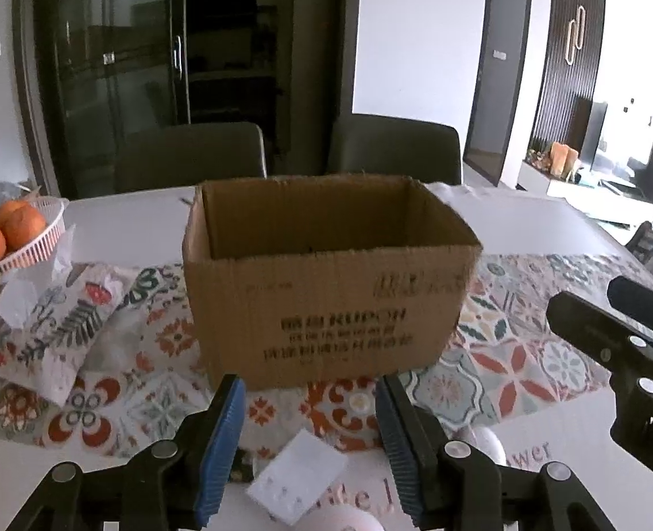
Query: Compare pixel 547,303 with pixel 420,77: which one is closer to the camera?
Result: pixel 547,303
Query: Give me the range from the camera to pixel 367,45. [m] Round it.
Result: 1.3
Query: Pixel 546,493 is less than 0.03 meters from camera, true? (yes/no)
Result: No
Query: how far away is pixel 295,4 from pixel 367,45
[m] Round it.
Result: 0.4
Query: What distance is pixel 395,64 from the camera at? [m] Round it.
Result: 1.4
